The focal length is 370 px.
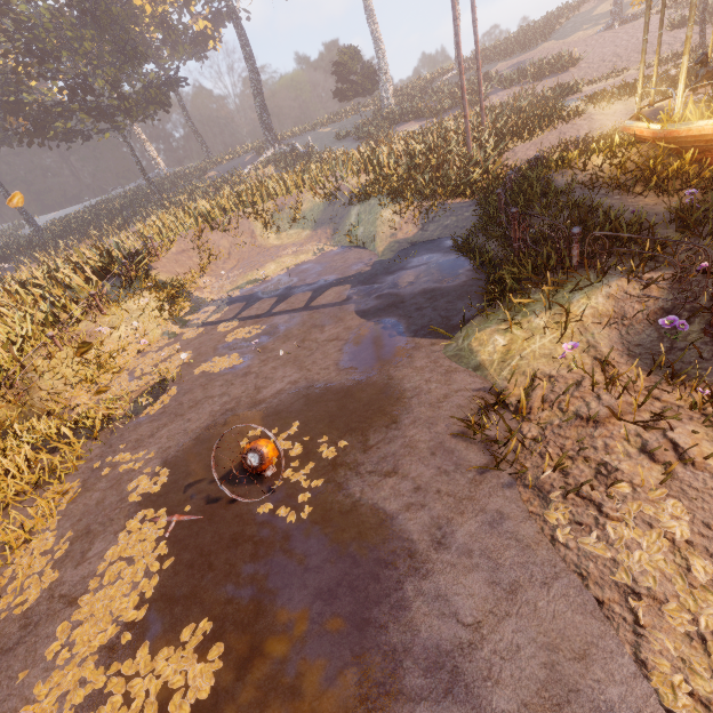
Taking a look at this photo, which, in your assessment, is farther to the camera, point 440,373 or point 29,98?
point 29,98

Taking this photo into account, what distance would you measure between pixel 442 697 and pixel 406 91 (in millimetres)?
51609

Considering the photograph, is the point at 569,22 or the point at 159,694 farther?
the point at 569,22

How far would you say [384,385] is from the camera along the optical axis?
20.0ft

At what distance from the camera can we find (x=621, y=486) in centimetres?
343

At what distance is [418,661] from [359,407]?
3340 mm

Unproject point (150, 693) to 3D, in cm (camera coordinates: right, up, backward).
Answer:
(-184, -300, -326)

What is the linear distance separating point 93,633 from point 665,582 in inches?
214

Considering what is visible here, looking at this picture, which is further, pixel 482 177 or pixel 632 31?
pixel 632 31

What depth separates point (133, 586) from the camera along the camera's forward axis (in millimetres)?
4244

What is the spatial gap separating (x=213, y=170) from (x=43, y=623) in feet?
172

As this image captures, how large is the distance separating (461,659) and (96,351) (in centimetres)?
1130

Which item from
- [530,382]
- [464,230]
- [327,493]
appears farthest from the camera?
[464,230]

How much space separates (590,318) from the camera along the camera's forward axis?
535cm

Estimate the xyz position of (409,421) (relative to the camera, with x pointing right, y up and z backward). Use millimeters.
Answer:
(761, -921, -5217)

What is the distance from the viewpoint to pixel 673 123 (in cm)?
755

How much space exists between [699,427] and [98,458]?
876cm

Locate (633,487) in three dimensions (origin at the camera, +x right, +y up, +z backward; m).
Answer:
(2.58, -1.22, -3.40)

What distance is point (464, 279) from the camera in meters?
8.65

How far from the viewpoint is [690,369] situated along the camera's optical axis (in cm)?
443

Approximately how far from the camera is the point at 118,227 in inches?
1318

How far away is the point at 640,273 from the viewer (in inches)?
208

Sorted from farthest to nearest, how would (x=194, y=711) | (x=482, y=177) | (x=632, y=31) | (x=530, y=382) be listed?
(x=632, y=31)
(x=482, y=177)
(x=530, y=382)
(x=194, y=711)
